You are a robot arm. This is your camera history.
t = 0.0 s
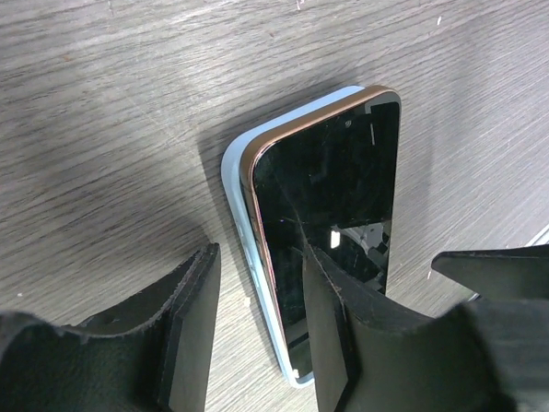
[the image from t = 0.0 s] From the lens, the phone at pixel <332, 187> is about 5.9 inches away.
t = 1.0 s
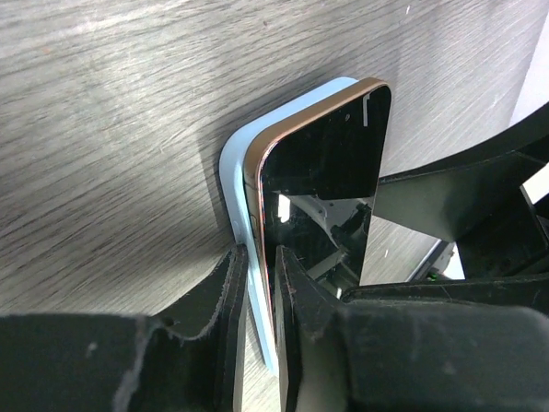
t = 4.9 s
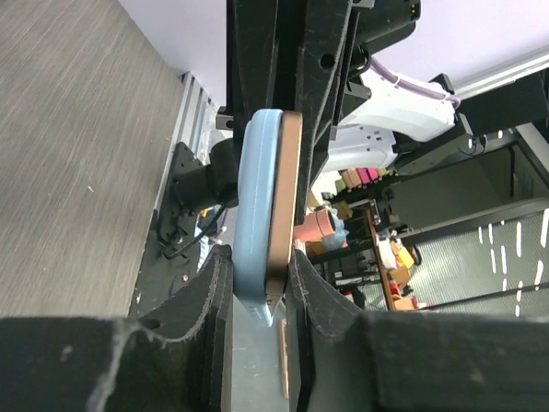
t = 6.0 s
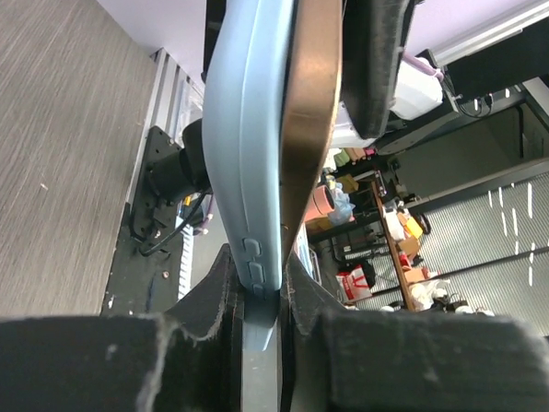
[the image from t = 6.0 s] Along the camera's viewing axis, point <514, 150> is 165.4 inches out.
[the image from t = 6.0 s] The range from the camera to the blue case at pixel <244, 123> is 2.4 inches.
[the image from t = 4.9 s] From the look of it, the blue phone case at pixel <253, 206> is 5.1 inches from the camera.
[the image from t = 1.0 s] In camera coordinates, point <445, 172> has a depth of 7.4 inches.
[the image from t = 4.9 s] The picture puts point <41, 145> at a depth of 14.2 inches.
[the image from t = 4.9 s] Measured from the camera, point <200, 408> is 2.8 inches away.
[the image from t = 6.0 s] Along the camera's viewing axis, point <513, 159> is 164.5 inches out.
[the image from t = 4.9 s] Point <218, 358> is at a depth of 3.6 inches.
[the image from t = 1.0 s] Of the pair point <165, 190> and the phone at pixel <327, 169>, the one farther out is the phone at pixel <327, 169>.
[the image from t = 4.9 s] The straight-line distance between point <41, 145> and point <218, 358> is 14.3 inches.
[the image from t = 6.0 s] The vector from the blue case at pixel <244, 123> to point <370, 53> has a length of 2.6 inches.
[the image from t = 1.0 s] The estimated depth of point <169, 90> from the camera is 4.1 inches.
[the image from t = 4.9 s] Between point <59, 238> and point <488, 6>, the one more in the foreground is point <59, 238>.
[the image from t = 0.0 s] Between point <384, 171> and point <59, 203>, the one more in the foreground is point <59, 203>.
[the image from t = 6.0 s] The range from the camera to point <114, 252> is 16.2 inches.
